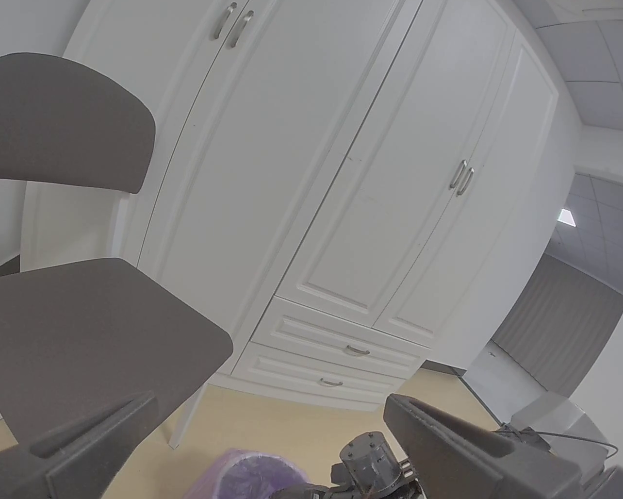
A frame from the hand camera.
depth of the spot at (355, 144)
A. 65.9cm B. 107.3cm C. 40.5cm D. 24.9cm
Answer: A
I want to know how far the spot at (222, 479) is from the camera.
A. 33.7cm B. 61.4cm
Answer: A
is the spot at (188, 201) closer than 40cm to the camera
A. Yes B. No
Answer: B
